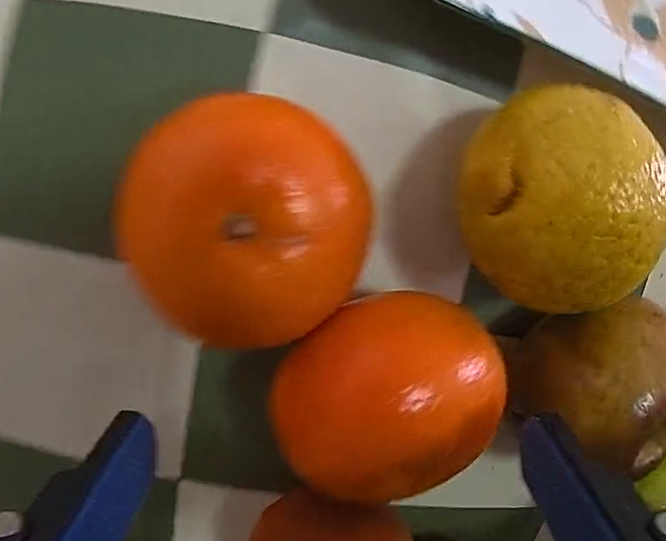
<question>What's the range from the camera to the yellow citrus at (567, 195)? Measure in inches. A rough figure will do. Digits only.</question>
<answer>5</answer>
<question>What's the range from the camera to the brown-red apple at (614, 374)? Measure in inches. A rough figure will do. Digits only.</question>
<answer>6</answer>
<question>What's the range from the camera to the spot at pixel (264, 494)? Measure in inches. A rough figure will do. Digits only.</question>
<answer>8</answer>
